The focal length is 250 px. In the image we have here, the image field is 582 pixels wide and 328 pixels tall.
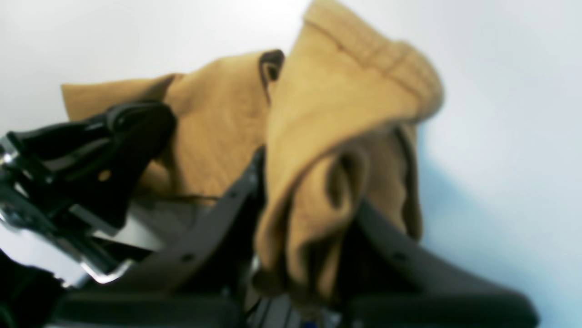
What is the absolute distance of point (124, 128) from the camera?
8.27 inches
